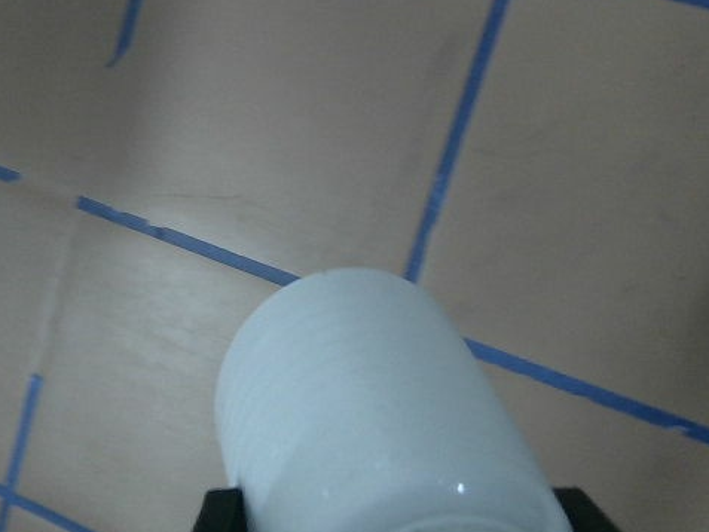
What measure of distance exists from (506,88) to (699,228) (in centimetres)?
14.0

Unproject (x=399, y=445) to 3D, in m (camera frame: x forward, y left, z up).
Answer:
(0.126, -0.008, -0.033)

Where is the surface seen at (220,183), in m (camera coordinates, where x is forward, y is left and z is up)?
(0.477, 0.093, 0.057)

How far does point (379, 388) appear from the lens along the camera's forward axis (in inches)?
5.48

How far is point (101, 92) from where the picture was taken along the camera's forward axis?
49.5 cm

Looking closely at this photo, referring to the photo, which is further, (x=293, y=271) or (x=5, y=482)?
(x=5, y=482)

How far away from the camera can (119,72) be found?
0.491 meters

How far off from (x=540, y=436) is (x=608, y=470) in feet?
0.146

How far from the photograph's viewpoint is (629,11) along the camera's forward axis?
0.407m

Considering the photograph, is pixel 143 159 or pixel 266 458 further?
pixel 143 159

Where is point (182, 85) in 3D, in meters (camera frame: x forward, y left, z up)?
(0.480, 0.120, 0.126)

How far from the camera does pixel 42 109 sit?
19.99 inches

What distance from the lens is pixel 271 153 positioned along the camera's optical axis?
0.467 m

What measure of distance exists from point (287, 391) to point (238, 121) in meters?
0.351

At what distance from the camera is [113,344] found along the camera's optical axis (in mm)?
505

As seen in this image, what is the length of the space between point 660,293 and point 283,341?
31.7cm

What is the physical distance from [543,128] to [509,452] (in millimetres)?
326

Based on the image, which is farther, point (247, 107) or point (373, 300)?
point (247, 107)

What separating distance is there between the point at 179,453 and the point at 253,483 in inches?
15.04

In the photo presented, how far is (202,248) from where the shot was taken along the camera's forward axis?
1.584ft

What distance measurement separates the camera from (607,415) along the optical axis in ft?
1.390

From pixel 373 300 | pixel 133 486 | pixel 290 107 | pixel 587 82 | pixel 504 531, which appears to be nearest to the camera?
pixel 504 531

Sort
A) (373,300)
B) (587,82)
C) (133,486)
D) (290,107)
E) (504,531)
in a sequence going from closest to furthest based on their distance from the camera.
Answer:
(504,531), (373,300), (587,82), (290,107), (133,486)
